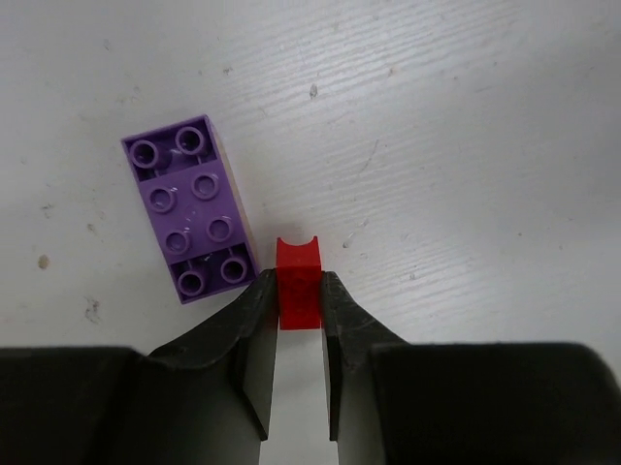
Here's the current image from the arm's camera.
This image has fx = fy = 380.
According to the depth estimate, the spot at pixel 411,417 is 0.032 metres from the camera.
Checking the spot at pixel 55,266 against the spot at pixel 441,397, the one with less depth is the spot at pixel 441,397.
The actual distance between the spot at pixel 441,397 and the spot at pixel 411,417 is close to 0.004 metres.
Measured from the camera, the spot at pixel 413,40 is 0.151 metres away.
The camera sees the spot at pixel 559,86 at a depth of 0.159 metres.
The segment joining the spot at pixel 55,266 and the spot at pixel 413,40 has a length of 0.172 metres.
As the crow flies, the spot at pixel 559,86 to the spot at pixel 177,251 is 0.170 metres.
